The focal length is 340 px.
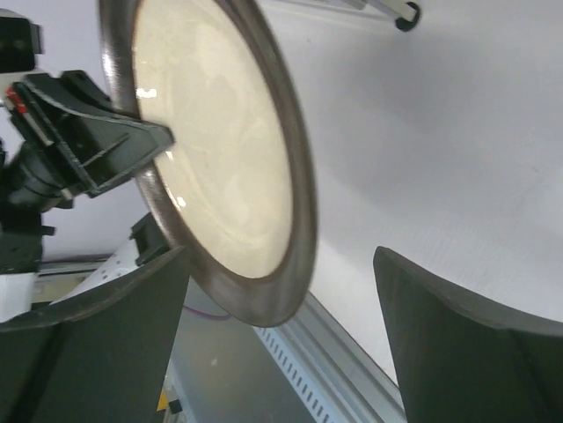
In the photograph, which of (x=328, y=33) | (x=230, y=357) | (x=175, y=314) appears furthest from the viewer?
(x=230, y=357)

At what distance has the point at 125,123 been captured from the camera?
9.92 inches

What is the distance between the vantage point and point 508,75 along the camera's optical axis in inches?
9.80

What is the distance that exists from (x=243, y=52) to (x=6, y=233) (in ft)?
1.005

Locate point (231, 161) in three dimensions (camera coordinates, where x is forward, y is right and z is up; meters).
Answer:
(0.204, -0.030, 0.032)

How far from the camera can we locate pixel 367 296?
355mm

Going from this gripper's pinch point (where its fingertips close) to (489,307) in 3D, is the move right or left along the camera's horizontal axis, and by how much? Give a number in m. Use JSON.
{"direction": "right", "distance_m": 0.052}

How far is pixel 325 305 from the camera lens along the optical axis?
1.332 ft

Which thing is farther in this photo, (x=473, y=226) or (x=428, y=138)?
(x=428, y=138)

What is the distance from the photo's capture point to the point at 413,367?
0.105 m

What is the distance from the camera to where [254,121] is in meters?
0.168

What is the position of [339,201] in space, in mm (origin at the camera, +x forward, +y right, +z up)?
(384, 64, 17)

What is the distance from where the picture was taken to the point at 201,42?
183 mm

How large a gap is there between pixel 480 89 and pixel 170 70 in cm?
23.1

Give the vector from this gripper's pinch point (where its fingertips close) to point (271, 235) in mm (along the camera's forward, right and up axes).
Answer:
(36, -5, 7)

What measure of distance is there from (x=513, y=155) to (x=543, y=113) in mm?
32

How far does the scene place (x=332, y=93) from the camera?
15.46 inches

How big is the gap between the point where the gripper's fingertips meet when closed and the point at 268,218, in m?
0.038

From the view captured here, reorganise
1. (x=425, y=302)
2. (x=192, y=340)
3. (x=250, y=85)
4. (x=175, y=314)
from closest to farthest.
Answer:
1. (x=425, y=302)
2. (x=175, y=314)
3. (x=250, y=85)
4. (x=192, y=340)

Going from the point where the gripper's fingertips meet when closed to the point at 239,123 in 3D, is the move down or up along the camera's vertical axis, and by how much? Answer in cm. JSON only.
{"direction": "up", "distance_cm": 6.7}

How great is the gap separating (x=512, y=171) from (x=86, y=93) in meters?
0.332

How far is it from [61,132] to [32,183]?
7.6cm

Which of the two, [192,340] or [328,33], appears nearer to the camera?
[328,33]

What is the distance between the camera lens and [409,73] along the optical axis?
0.313 metres

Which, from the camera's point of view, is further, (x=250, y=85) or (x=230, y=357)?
(x=230, y=357)

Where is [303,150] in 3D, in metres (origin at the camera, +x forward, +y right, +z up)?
(0.117, 0.007, 0.022)

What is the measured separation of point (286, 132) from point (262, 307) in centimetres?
11.4
